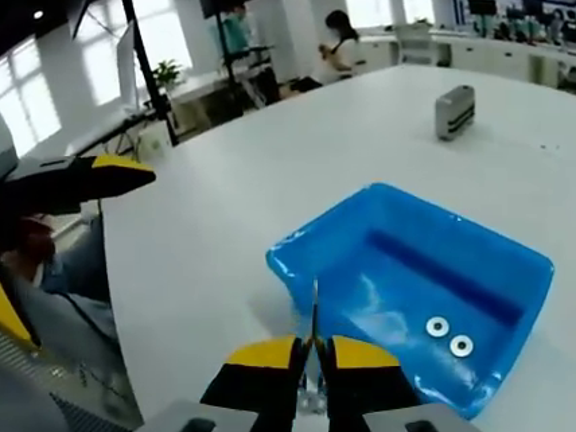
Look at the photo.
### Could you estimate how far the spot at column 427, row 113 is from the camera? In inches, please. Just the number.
19.4

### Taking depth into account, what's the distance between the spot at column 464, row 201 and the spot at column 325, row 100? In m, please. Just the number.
0.527

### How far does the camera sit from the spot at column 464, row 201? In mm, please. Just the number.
267

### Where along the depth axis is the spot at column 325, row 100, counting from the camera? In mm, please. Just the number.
697

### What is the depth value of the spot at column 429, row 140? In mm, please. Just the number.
395

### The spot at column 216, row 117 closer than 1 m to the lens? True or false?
False

